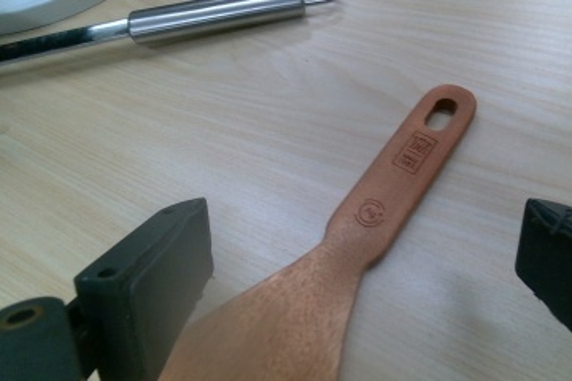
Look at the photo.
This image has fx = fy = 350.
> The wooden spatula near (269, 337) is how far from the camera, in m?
0.116 m.
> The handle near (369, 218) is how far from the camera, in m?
0.130 m.
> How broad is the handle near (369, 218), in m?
0.024 m.
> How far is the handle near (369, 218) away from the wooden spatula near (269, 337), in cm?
5.4 cm.
